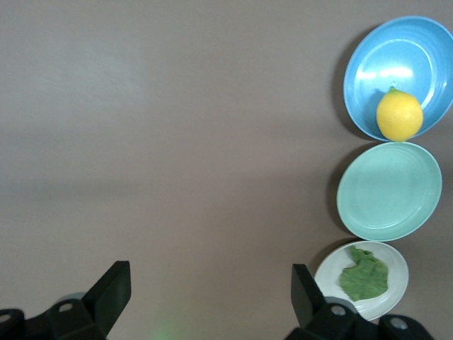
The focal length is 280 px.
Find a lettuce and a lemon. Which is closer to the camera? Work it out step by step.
Lettuce: at (364, 278), depth ~ 55.4 cm
Lemon: at (399, 115), depth ~ 42.9 cm
Depths: 42.9 < 55.4
Closer to the camera: lemon
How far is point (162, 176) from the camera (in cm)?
50.3
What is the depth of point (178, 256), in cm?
55.0
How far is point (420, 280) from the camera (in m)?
0.59
